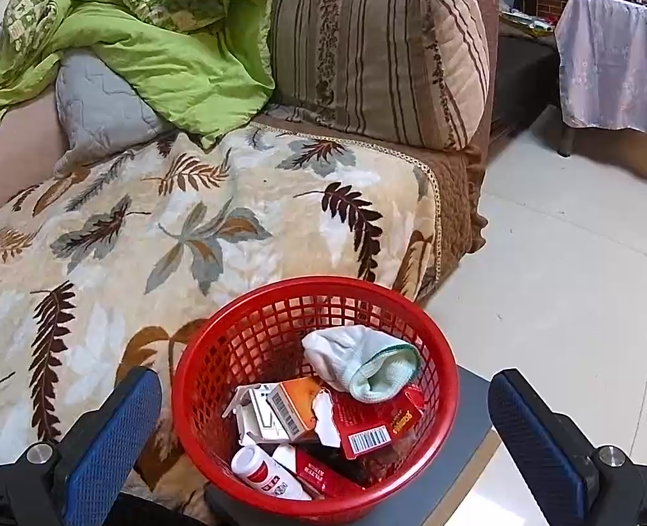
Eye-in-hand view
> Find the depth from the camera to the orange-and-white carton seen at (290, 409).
11.8 inches.
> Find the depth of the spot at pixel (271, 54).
29.8 inches.
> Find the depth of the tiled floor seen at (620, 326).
30.3 inches.
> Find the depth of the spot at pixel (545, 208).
46.8 inches.
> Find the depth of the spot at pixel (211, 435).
11.3 inches.
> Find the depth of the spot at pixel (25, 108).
26.6 inches.
